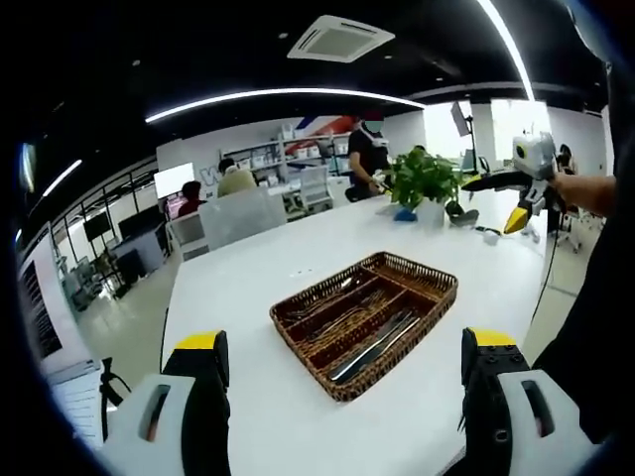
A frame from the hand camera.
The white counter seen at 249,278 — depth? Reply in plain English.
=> Along the camera's viewing axis, the white counter seen at 249,278 is 66.0 cm out.
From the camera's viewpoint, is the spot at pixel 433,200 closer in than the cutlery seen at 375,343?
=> nope
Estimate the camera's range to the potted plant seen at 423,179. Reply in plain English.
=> The potted plant seen at 423,179 sits 73.2 cm from the camera.
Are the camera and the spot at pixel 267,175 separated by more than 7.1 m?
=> nope
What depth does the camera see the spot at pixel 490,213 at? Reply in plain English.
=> The depth of the spot at pixel 490,213 is 88.5 cm.
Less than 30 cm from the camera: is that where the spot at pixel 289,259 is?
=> nope
